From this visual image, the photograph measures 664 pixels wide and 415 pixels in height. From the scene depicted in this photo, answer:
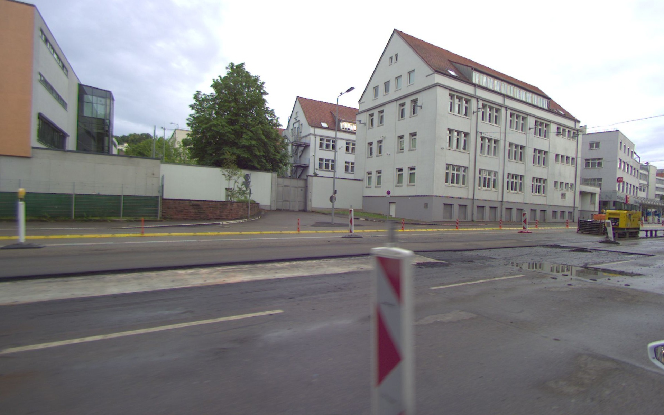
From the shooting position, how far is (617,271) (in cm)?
808

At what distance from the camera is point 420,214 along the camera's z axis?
37194 mm

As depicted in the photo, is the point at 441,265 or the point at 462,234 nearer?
the point at 441,265

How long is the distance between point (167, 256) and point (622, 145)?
91387 mm

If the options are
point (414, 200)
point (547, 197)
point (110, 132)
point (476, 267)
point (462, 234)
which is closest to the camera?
point (476, 267)

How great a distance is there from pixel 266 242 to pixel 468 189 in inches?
1307

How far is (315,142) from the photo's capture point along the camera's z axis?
2497 inches

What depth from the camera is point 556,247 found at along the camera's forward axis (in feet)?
43.5

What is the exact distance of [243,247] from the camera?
33.0ft

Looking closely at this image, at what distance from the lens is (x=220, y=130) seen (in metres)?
37.5

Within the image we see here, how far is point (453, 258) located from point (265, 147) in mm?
35548

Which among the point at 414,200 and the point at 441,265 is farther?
the point at 414,200

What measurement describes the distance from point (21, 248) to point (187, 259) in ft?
16.1

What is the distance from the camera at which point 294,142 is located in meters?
63.3

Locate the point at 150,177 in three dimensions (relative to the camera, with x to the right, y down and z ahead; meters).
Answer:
(-14.82, -2.52, 27.38)

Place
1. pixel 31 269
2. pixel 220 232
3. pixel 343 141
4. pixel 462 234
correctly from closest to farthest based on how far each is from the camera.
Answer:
pixel 31 269 < pixel 220 232 < pixel 462 234 < pixel 343 141

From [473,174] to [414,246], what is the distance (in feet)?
103

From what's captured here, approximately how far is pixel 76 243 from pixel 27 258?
2908 mm

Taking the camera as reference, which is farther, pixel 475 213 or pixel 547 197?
pixel 547 197

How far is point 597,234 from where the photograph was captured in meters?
19.0

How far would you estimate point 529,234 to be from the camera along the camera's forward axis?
60.0 ft

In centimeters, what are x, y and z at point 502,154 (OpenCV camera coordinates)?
(2092, -670, 4243)

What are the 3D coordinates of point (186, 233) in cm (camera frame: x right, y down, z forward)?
(-630, 97, 1448)
